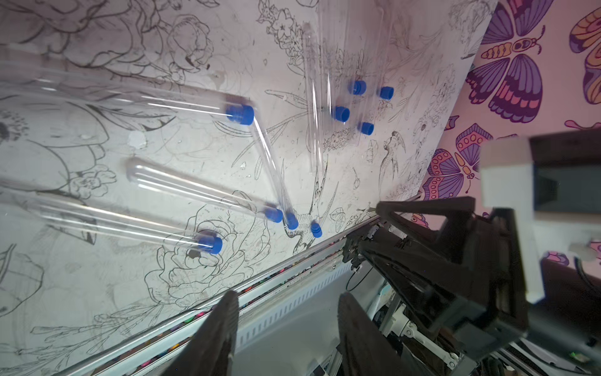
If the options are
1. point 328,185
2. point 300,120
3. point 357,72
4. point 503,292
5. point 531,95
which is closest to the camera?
point 503,292

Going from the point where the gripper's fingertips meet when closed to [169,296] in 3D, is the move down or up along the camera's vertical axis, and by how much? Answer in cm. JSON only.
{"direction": "down", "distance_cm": 5.6}

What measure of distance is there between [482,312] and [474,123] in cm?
62.4

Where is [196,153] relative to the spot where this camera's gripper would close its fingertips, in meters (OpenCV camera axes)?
(-0.078, -0.075, 0.080)

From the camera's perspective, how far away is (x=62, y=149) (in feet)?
0.408

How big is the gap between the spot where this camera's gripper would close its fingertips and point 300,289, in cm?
31.9

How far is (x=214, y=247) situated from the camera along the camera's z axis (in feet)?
0.681

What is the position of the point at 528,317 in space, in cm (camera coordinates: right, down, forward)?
(14.0, 7.4, 12.4)

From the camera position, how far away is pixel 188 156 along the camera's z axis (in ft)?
0.566

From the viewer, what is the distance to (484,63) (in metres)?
0.536

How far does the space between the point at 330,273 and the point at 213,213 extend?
0.326 metres

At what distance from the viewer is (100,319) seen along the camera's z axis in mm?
177

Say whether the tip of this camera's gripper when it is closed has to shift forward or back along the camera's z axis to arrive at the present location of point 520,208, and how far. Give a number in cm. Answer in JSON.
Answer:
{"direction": "forward", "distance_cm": 1.8}

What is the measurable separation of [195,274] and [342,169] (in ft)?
0.790

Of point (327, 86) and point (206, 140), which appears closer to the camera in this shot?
point (206, 140)

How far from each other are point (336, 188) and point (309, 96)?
0.158 meters

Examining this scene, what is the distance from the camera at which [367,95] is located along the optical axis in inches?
11.49

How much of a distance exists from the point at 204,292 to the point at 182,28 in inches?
9.33

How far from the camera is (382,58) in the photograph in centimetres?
28.8

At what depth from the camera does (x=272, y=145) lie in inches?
8.77

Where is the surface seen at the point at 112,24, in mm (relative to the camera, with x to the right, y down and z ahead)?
(-100, -84, 118)

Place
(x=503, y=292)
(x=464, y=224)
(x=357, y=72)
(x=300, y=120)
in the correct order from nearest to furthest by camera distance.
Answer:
(x=503, y=292) < (x=464, y=224) < (x=300, y=120) < (x=357, y=72)

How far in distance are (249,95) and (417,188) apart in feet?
2.062

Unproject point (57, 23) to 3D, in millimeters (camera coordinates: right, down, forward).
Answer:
(-118, -76, 106)

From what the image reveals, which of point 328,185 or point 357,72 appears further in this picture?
point 328,185

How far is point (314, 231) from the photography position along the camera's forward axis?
13.44 inches
